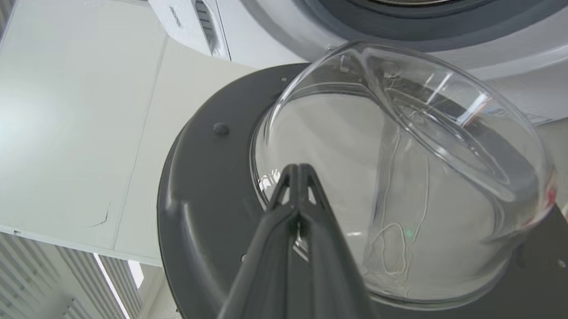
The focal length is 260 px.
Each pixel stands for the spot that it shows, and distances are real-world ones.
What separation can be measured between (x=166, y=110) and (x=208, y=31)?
2.092 feet

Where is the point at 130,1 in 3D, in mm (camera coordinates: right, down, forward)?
(-652, -674, 1084)

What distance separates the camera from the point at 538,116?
0.489 meters

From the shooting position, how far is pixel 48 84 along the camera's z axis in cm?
99.0

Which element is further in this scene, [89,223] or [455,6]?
[89,223]

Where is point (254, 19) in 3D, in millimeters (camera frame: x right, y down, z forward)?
(-46, -216, 393)

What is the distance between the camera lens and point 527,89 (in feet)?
1.339

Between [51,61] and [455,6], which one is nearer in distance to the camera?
[455,6]

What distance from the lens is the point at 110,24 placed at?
105.6 centimetres

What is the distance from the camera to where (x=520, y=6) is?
289 mm

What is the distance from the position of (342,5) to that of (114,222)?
3.269ft

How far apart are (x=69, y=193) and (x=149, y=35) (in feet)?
2.237

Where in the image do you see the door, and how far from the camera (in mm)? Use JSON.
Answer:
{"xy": [373, 25], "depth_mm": 425}

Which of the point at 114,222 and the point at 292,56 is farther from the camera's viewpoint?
the point at 114,222

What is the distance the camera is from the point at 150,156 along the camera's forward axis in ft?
3.117

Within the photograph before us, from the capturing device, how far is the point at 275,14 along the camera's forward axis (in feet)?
1.246

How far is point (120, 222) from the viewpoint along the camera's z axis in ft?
3.056

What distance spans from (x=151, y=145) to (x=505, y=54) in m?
1.012
